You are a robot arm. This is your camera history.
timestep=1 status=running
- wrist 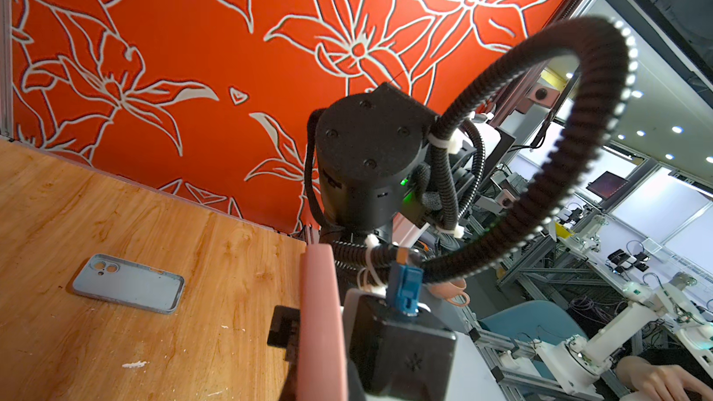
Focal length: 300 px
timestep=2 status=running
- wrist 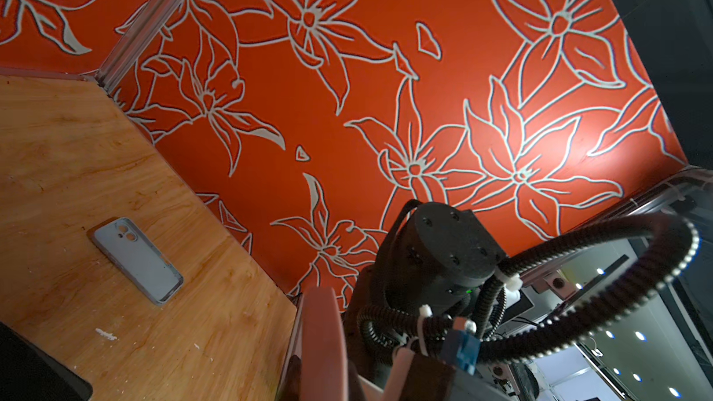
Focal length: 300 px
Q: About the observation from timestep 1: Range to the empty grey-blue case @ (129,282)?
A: That's 487 millimeters.
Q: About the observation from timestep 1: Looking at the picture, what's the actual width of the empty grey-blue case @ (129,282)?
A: About 71 millimeters, judging by the image.
